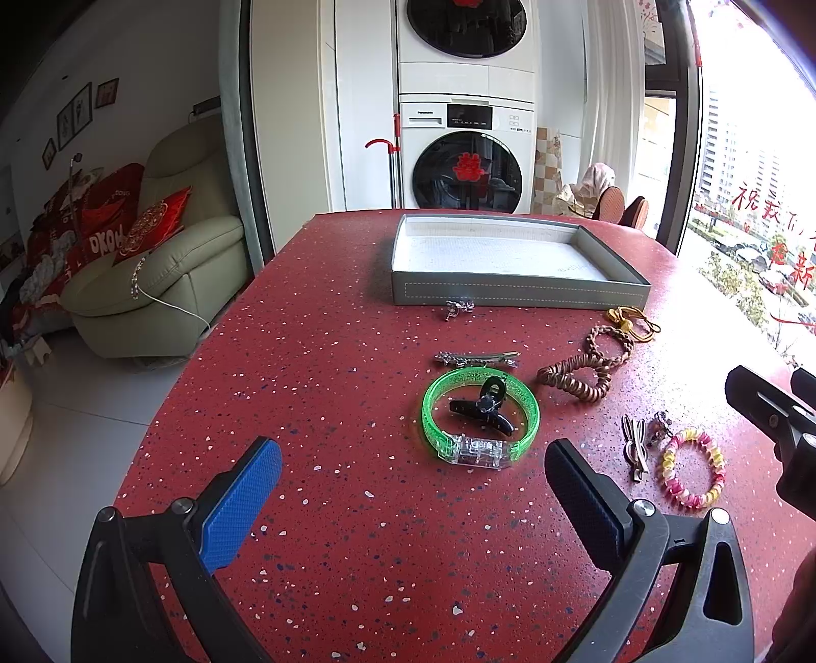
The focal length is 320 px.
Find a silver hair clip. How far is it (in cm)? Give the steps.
Pixel: (497, 360)
Endpoints: (435, 359), (514, 360)
Size in pixels = √((514 - 435)² + (360 - 359)²) = 79 px
True size ≈ 6.1 cm
Distance from the camera = focal length · true size / size in pixels = 320 · 6.1 / 79 = 24.7 cm
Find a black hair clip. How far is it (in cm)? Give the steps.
Pixel: (494, 390)
Endpoints: (480, 421), (499, 377)
Size in pixels = √((499 - 480)² + (421 - 377)²) = 48 px
True size ≈ 3.0 cm
Distance from the camera = focal length · true size / size in pixels = 320 · 3.0 / 48 = 20.0 cm
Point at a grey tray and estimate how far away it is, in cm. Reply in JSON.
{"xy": [491, 261], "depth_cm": 37.6}
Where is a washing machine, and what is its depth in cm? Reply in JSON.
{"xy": [468, 153], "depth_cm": 115.1}
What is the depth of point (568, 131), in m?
1.146
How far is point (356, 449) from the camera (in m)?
0.183
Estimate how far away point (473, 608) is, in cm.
10.8
